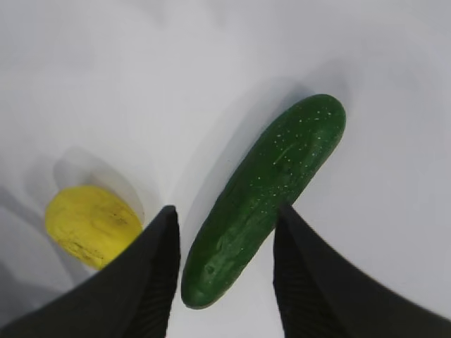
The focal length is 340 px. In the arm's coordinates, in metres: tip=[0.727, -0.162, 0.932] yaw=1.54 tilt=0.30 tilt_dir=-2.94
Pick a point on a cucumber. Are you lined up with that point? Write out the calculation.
Cucumber: pixel (264, 201)
Going straight down, the gripper lands at: (232, 169)
Offset right in the picture ≈ 0.021 m
Offset up in the picture ≈ -0.016 m
Picture right, in the arm's axes = (cos(yaw), sin(yaw)) = (cos(1.54), sin(1.54)) = (0.031, 1.000)
Picture up, in the arm's axes = (-sin(yaw), cos(yaw)) = (-1.000, 0.031)
Move = offset right · picture right + offset up · picture up = 0.021 · (0.031, 1.000) + (-0.016) · (-1.000, 0.031) = (0.017, 0.021) m
Goal = tip + move = (0.727, -0.162) + (0.017, 0.021) = (0.744, -0.141) m
Distance to move = √(0.017² + 0.021²) = 0.027 m
Lined up (within 0.02 m)? 0.027 ≥ 0.02, so no
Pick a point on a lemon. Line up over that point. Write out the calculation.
Lemon: pixel (90, 224)
Going straight down, the gripper lands at: (232, 169)
Offset right in the picture ≈ -0.091 m
Offset up in the picture ≈ -0.032 m
Picture right, in the arm's axes = (cos(yaw), sin(yaw)) = (cos(1.54), sin(1.54)) = (0.031, 1.000)
Picture up, in the arm's axes = (-sin(yaw), cos(yaw)) = (-1.000, 0.031)
Move = offset right · picture right + offset up · picture up = -0.091 · (0.031, 1.000) + (-0.032) · (-1.000, 0.031) = (0.029, -0.092) m
Goal = tip + move = (0.727, -0.162) + (0.029, -0.092) = (0.756, -0.254) m
Distance to move = √(0.029² + (-0.092)²) = 0.096 m
Already lined up (within 0.02 m)? 0.096 ≥ 0.02, so no
